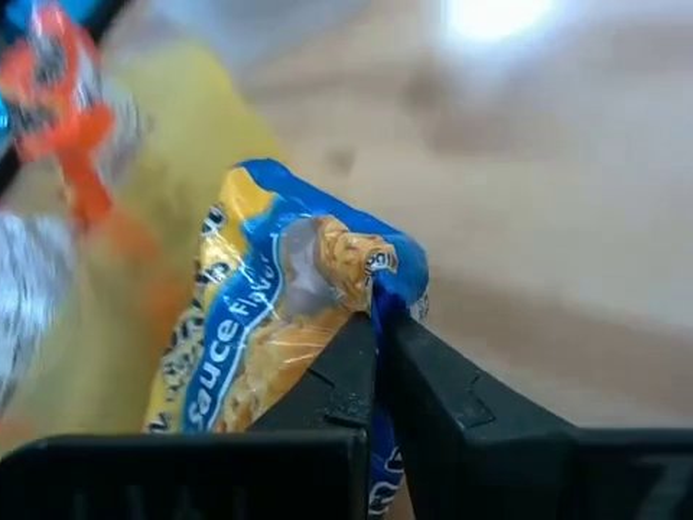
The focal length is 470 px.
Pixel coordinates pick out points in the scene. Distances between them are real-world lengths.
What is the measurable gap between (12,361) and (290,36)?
243mm

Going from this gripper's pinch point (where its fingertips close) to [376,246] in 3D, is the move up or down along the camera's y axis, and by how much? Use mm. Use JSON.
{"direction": "up", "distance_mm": 22}

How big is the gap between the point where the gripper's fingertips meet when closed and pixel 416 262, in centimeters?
2.0

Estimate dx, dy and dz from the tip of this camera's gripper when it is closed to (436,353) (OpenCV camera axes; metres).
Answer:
(0.006, -0.002, -0.024)

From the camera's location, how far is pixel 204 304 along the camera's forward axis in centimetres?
14.2

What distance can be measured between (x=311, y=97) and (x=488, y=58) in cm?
10.4

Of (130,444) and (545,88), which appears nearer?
(130,444)

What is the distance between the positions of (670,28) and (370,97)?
12.1cm

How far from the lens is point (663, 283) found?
0.387ft

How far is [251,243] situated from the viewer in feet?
0.460

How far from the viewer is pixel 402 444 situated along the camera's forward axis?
0.304 feet

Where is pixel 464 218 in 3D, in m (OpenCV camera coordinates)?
(0.041, -0.014, 0.164)

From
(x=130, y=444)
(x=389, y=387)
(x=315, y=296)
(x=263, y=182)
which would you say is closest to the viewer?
(x=130, y=444)

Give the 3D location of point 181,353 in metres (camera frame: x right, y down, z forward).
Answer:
(-0.051, 0.028, 0.143)

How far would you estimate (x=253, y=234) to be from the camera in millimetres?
140

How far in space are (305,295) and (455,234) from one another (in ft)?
0.219

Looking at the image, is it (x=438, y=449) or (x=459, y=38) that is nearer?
(x=438, y=449)

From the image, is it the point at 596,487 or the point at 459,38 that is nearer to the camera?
the point at 596,487

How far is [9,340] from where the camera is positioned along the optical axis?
17.3 centimetres

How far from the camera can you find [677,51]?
0.142 meters

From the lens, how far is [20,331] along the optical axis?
6.97 inches

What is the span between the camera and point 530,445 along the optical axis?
0.149 ft

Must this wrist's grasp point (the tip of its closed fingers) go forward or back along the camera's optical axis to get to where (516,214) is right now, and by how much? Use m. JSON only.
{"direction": "forward", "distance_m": 0.043}

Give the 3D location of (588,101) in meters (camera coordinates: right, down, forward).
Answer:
(0.079, -0.052, 0.153)

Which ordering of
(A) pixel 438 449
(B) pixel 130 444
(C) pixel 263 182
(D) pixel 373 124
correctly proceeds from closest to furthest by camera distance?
(B) pixel 130 444, (A) pixel 438 449, (C) pixel 263 182, (D) pixel 373 124

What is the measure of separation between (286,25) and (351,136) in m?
0.145

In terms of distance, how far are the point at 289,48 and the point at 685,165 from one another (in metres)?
0.240
